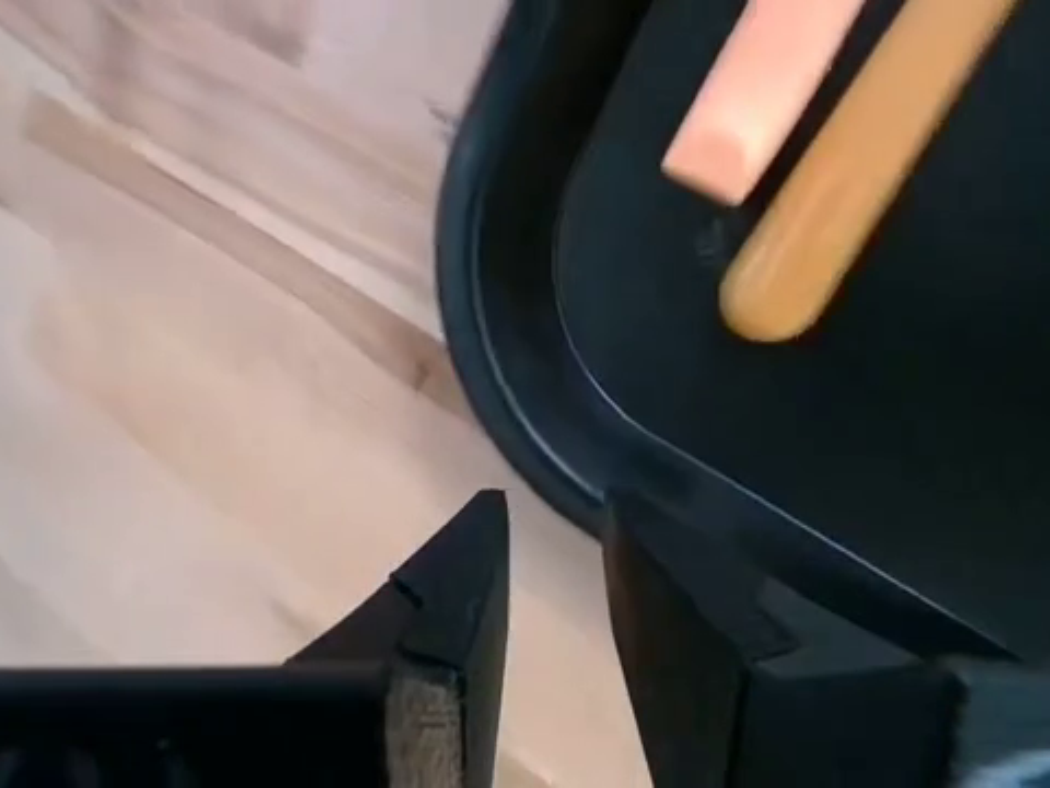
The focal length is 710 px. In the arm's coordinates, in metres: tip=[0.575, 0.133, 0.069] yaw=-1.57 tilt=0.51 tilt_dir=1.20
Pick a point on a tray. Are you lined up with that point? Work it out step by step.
Tray: at (926, 452)
Where the gripper would land: (669, 429)
Error right in the picture ≈ 0.053 m
Error up in the picture ≈ 0.000 m
Picture right, in the arm's axes = (cos(yaw), sin(yaw)) = (cos(-1.57), sin(-1.57)) = (0.001, -1.000)
Picture up, in the arm's axes = (-sin(yaw), cos(yaw)) = (1.000, 0.001)
Move = error right * picture right + error up * picture up = 0.053 * (0.001, -1.000) + 0.000 * (1.000, 0.001) = (0.000, -0.053) m
Target = tip + move = (0.575, 0.133) + (0.000, -0.053) = (0.575, 0.080) m
Length of the move = sqrt(0.000^2 + (-0.053)^2) = 0.053 m
Lined up (within 0.02 m)? 0.053 >= 0.02, so no
